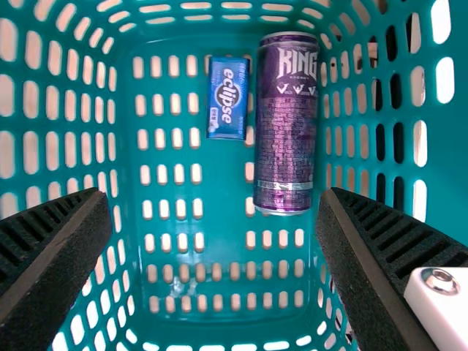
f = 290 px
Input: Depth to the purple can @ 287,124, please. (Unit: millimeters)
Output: 247
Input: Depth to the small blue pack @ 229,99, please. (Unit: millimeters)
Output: 273
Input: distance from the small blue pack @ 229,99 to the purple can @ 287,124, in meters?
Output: 0.064
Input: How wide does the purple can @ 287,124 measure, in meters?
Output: 0.054
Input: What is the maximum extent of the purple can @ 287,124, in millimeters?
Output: 157
